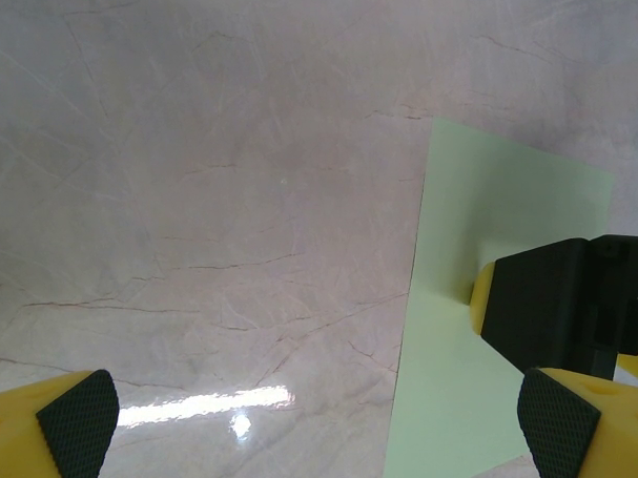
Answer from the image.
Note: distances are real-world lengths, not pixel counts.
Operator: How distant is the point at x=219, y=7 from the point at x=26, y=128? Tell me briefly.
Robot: Around 2.7 inches.
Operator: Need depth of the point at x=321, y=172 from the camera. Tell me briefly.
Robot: The point at x=321, y=172 sits about 6.3 inches away.
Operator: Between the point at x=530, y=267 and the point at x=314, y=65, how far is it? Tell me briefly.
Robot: Roughly 4.8 inches in a straight line.
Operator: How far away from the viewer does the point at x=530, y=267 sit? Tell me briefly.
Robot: I'd say 7.0 inches.
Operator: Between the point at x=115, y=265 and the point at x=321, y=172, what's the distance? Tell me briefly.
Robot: Best guess: 3.1 inches.
